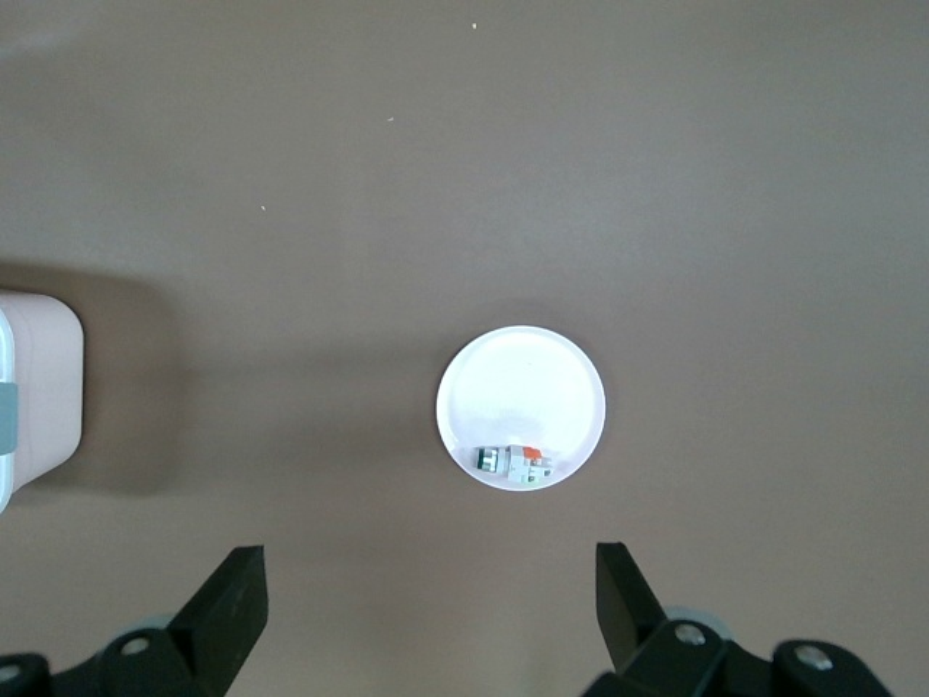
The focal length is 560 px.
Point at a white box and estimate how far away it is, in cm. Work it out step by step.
Position in the image: (39, 330)
Edges: (42, 296), (42, 474)
Size in pixels = 474 - 296 = 178 px
True size ~ 18.4 cm
Depth = focal length * true size / size in pixels = 560 * 18.4 / 178 = 57.9 cm
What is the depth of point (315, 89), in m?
0.592
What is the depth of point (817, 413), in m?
0.628
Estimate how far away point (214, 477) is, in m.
0.649
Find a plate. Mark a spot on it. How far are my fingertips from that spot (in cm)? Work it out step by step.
Where the fingertips would meet: at (430, 555), depth ~ 16.4 cm
Plate: at (520, 385), depth ~ 62.8 cm
Forward = object depth - fingertip depth = 62.8 - 16.4 = 46.4 cm
Right of the fingertips ~ 7.0 cm
Down from the fingertips ~ -2.1 cm
Total distance = sqrt(forward**2 + right**2 + down**2) = sqrt(46.4**2 + 7.0**2 + (-2.1)**2) = 47.0 cm
